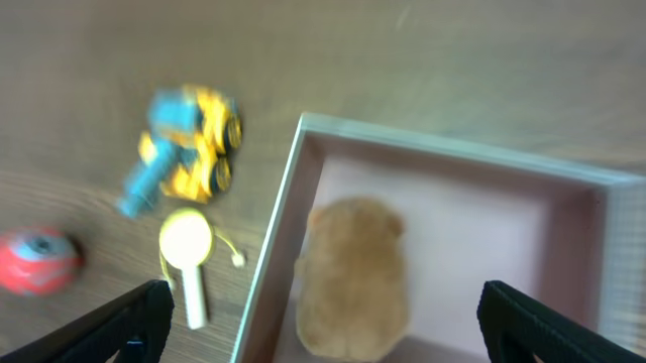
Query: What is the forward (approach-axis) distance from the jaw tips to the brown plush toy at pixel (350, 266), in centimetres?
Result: 9.5 cm
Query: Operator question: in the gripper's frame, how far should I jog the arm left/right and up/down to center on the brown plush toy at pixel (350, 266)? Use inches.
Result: 0.7 in right; 2.6 in down
